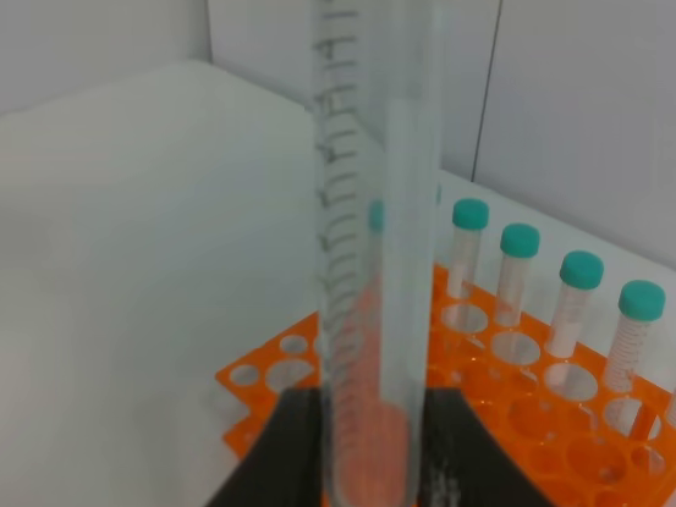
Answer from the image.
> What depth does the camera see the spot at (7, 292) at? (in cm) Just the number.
52.9
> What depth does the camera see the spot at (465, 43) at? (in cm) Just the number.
61.7
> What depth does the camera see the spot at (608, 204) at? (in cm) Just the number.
58.7
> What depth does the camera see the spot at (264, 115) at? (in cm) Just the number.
77.7
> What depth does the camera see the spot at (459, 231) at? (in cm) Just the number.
42.5
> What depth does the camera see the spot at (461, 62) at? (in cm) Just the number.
62.7
